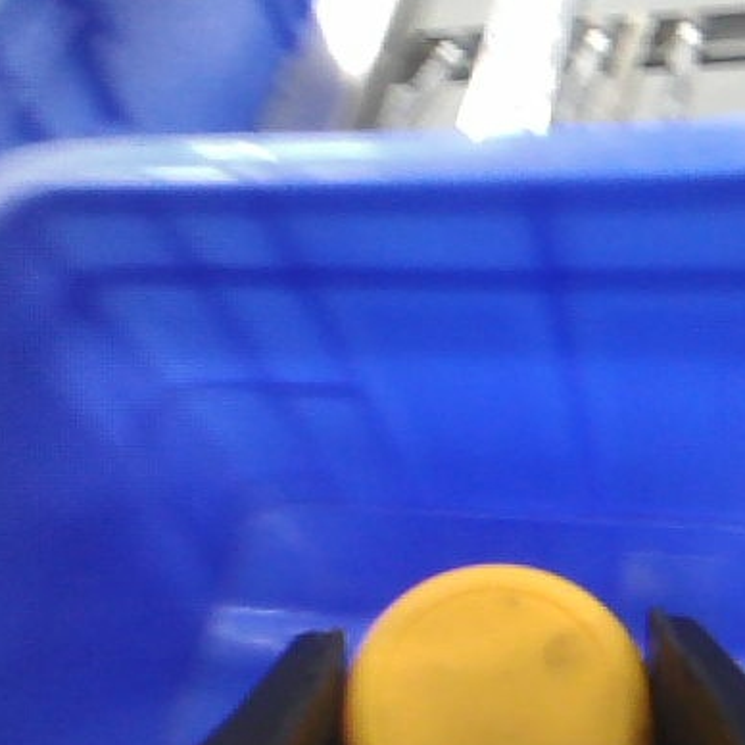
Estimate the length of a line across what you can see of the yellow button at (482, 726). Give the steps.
Real span ≈ 3.2 cm
Edges: (344, 726), (649, 726)
Span in the image = 649 - 344 = 305 px
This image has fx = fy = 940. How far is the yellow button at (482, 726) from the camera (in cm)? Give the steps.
Distance from the camera = focal length * real span / span in the image = 940 * 3.2 / 305 = 9.9 cm
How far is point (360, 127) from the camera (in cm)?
46.1
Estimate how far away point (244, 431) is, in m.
0.283
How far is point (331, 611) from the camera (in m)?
0.313
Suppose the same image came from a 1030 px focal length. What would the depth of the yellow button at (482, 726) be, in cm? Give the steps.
Distance from the camera = focal length * real span / span in the image = 1030 * 3.2 / 305 = 10.8 cm
